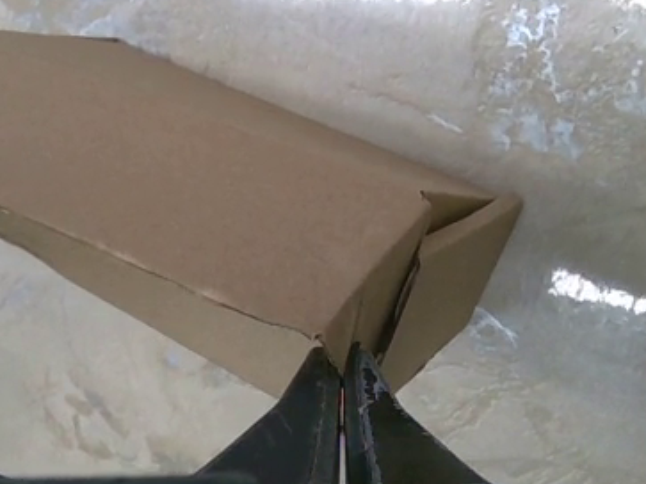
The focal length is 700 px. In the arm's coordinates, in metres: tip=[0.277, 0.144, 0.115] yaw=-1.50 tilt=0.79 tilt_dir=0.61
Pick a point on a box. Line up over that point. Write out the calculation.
Box: at (257, 233)
Going straight down, the gripper lands at: (423, 308)
Gap right in the picture ≈ -0.007 m
Gap up in the picture ≈ 0.030 m
Picture right, in the arm's axes = (cos(yaw), sin(yaw)) = (cos(-1.50), sin(-1.50)) = (0.071, -0.997)
Picture up, in the arm's axes = (-sin(yaw), cos(yaw)) = (0.997, 0.071)
Move = gap right · picture right + gap up · picture up = -0.007 · (0.071, -0.997) + 0.030 · (0.997, 0.071) = (0.029, 0.009) m
Goal = tip + move = (0.277, 0.144) + (0.029, 0.009) = (0.306, 0.153) m
Length of the move = √(0.029² + 0.009²) = 0.030 m
Already lined up (within 0.02 m)? 0.030 ≥ 0.02, so no
